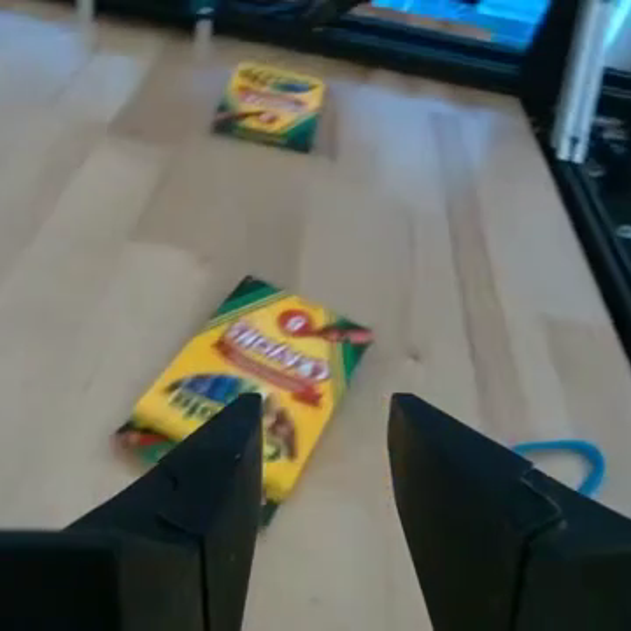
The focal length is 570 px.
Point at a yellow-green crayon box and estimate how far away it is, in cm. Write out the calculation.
Position in the image: (253, 372)
Endpoints: (178, 352), (323, 430)
Size in the image = √((323 - 178)² + (430 - 352)²) = 165 px
Physical size ≈ 7.2 cm
Distance = focal length · physical size / size in the image = 570 · 7.2 / 165 = 24.9 cm
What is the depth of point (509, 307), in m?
0.32
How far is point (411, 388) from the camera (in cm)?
27.1
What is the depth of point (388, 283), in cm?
32.1
